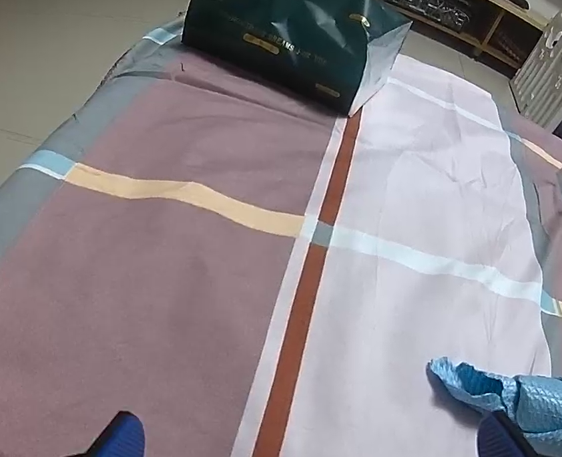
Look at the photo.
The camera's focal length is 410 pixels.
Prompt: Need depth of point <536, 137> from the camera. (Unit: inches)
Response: 14.9 in

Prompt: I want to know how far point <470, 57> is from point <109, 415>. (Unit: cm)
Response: 234.2 cm

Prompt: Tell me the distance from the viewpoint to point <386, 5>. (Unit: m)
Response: 0.280 m

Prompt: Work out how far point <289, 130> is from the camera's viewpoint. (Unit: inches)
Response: 10.4 in

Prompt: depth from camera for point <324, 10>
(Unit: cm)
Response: 26.4 cm

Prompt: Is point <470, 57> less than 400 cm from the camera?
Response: yep

